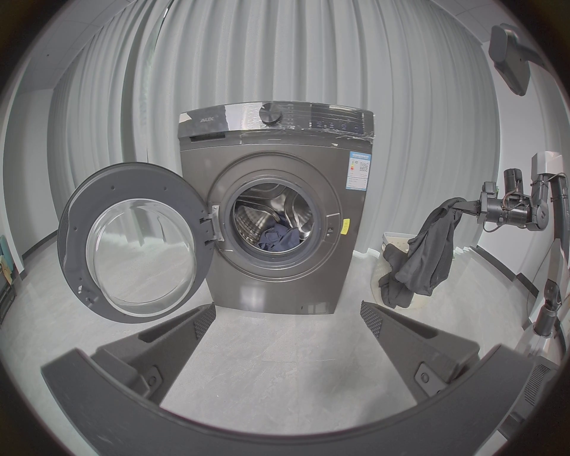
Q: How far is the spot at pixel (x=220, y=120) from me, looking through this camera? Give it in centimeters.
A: 36.5 cm.
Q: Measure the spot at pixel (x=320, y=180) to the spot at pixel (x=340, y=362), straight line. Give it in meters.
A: Around 0.688 m, point to point.
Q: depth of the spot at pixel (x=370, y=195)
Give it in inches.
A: Estimated at 40.1 in.
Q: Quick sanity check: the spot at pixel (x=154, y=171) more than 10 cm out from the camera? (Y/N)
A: Y.
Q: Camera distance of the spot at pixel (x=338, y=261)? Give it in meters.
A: About 0.543 m from the camera.
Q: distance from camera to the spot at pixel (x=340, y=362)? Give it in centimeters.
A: The camera is 47.0 cm from the spot at pixel (x=340, y=362).
